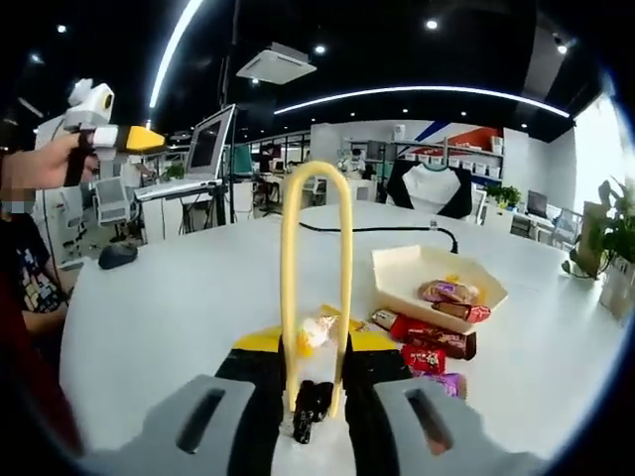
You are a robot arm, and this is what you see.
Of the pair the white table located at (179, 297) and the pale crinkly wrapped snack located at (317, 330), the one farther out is the white table.
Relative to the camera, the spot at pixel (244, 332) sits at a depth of 184 millimetres.
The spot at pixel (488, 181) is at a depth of 3080 millimetres.
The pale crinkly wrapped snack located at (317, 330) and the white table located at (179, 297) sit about 184 millimetres from each other.
